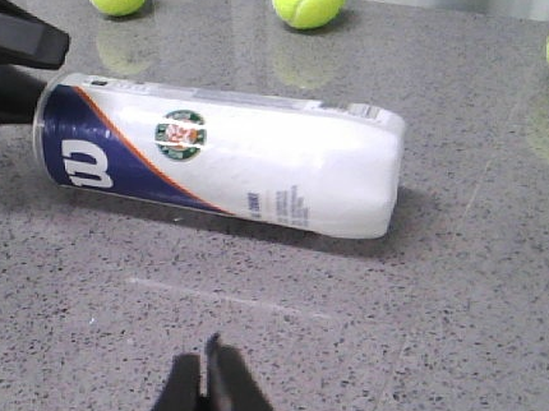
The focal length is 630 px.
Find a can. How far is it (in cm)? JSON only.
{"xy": [300, 164], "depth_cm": 32.5}
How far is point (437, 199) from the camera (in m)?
0.386
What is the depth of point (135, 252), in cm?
37.0
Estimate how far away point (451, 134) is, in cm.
44.0
